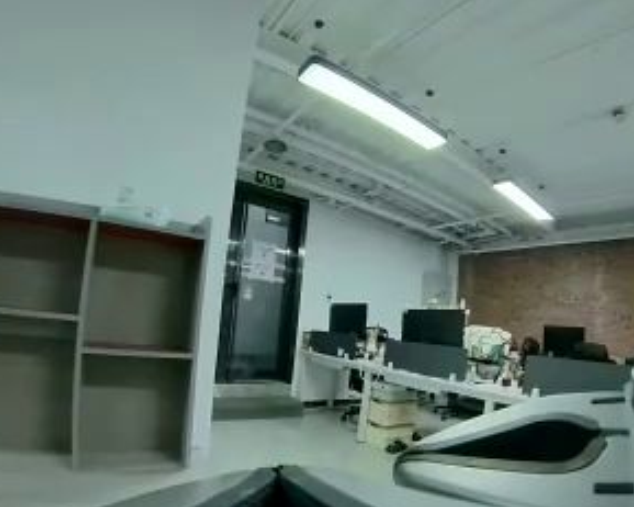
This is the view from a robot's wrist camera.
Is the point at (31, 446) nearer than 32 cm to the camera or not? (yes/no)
No.
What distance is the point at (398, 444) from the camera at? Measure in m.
About 2.638 m.
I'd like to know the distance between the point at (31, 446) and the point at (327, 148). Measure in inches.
About 122.0 in.
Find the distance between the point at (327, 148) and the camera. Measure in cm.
About 315.2 cm.
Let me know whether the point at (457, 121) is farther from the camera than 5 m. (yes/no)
No.
